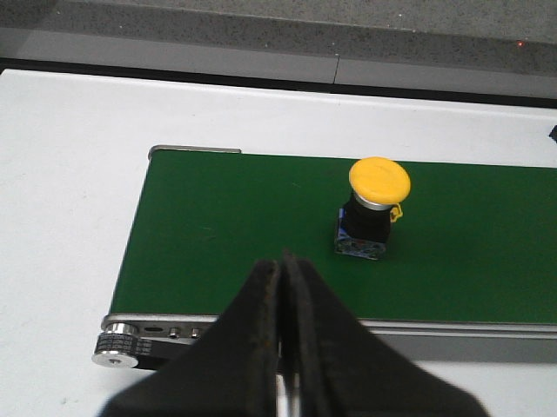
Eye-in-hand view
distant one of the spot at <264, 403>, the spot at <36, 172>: spot at <36, 172>
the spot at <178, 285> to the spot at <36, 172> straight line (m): 0.239
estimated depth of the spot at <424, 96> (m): 0.561
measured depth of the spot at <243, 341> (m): 0.071
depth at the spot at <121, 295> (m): 0.282
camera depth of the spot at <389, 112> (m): 0.536
